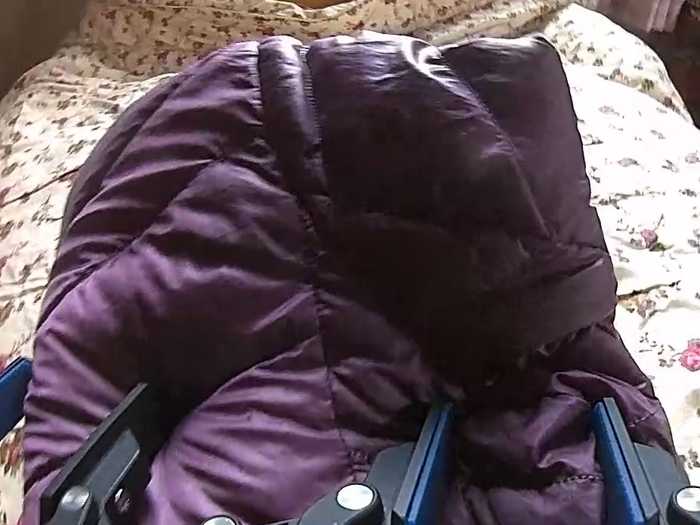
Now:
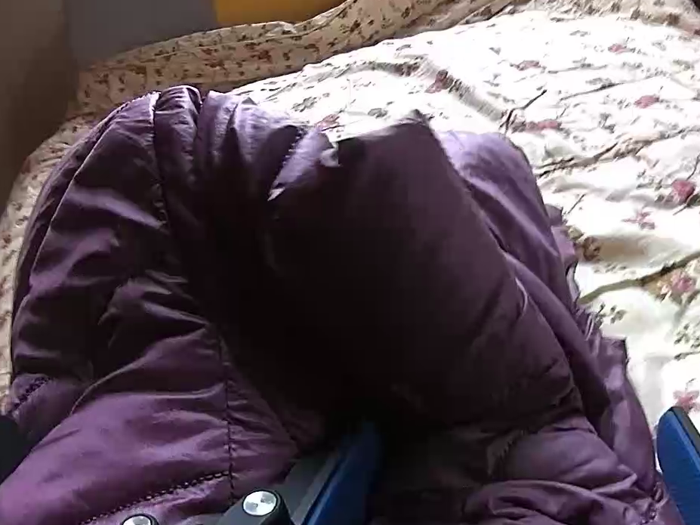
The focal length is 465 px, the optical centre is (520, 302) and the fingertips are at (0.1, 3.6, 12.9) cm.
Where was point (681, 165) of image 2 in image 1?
[649, 219]
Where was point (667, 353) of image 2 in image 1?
[634, 348]
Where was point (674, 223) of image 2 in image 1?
[641, 260]
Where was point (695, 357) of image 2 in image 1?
[652, 353]
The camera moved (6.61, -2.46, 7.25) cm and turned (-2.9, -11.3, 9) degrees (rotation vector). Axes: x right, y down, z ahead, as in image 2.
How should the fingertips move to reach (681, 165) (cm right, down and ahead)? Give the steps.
Match in image 1: (649, 219)
Lens distortion: too large to triangulate
Estimated depth ~ 29.7 cm
Right of the camera ~ 11.1 cm
Down from the camera ~ -9.4 cm
From the fingertips = (right, down, depth) - fingertips = (11.1, -9.4, 29.7) - (0.1, 3.6, 12.9) = (11.0, -13.0, 16.8) cm
Between the fingers? no
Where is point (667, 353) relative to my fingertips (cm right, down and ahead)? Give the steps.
Match in image 1: (634, 348)
Lens distortion: small
Without the rotation = (634, 348) rotated by (2.9, 11.3, -9) degrees = (741, 300)
Parallax in x = 741 - 667 = 74 px
Pixels from centre = 741 - 520 = 221 px
Depth = (focal length * move right - pixels from centre * move ahead) / parallax = (465 * 6.61 - 221 * 7.25) / 74 = (3073.65 - 1602.25) / 74 = 1471.4 / 74 = 19.9 cm
Right of the camera ~ 6.6 cm
Down from the camera ~ 2.3 cm
From the fingertips = (right, down, depth) - fingertips = (6.6, 2.3, 19.9) - (0.1, 3.6, 12.9) = (6.5, -1.3, 7.0) cm
Between the fingers? no
